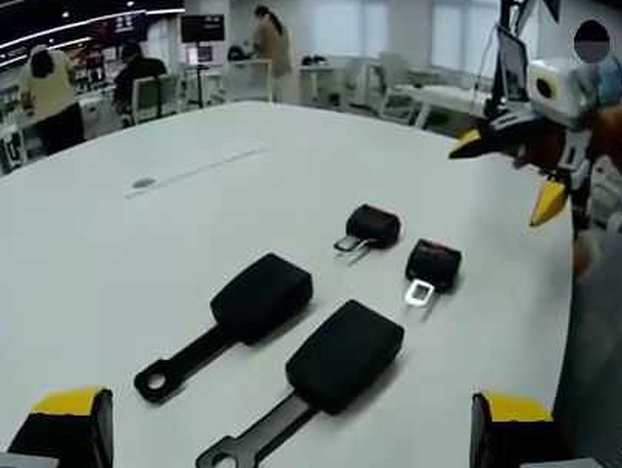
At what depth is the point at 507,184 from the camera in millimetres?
510

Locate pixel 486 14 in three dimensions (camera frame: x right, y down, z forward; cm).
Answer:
(224.7, -269.4, 295.8)

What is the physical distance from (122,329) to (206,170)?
1.135 feet

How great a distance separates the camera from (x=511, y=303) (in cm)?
26.5

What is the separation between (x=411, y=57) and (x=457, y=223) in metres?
4.305

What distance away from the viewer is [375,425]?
177mm

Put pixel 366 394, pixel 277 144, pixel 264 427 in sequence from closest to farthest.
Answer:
pixel 264 427
pixel 366 394
pixel 277 144

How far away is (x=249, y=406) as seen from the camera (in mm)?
187

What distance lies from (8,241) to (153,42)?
6461 millimetres

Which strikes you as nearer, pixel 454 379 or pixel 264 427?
pixel 264 427

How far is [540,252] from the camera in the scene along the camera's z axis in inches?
13.23

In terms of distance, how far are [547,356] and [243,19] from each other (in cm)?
683.6

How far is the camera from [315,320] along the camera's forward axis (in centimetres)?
25.5

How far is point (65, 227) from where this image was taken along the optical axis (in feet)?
1.200

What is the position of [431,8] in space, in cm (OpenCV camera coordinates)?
(164.9, -294.7, 336.0)

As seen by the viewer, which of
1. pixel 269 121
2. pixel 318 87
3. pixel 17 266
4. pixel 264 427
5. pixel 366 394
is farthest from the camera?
pixel 318 87

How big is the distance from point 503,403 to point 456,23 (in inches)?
180.07

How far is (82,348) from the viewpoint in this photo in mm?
209

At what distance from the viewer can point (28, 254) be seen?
309 millimetres

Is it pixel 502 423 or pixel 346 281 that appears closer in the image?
pixel 502 423

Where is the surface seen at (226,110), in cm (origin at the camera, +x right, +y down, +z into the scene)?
(-27.1, -40.3, 98.7)

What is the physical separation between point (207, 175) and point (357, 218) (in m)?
0.277

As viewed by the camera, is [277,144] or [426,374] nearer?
[426,374]
